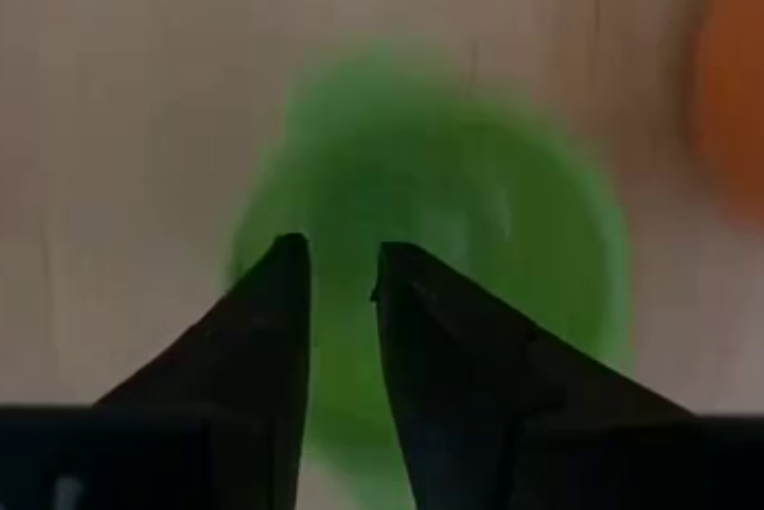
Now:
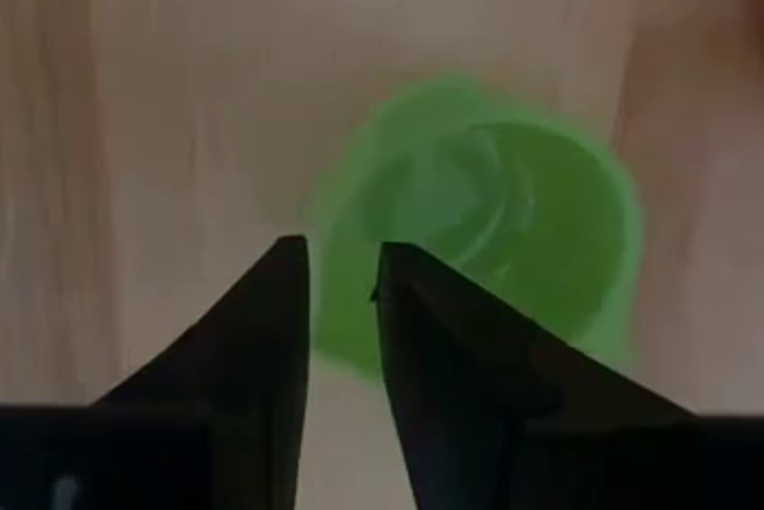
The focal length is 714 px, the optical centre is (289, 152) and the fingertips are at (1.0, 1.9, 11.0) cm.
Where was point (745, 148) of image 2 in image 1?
[674, 254]
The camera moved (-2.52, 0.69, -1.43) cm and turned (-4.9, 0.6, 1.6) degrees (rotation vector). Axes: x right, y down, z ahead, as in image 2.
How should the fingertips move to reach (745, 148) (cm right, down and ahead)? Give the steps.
In image 1: (674, 254)
Lens distortion: small
With the camera's turn undone = (674, 254) rotated by (4.9, -0.6, -1.6) degrees = (663, 181)
Shift in x = 663 - 745 = -82 px
Pixels from centre = 663 - 289 = 374 px
Depth = (focal length · move right - pixels from centre · move ahead) / shift = (714 · (-2.52) - 374 · (-1.43)) / (-82) = (-1799.28 - (-534.82)) / (-82) = -1264.46 / (-82) = 15.4 cm
Right of the camera ≈ 10.0 cm
Down from the camera ≈ -0.1 cm
Offset = (right, down, depth) - fingertips = (10.0, -0.1, 15.4) - (1.0, 1.9, 11.0) = (9.0, -2.0, 4.4) cm
Between the fingers? no
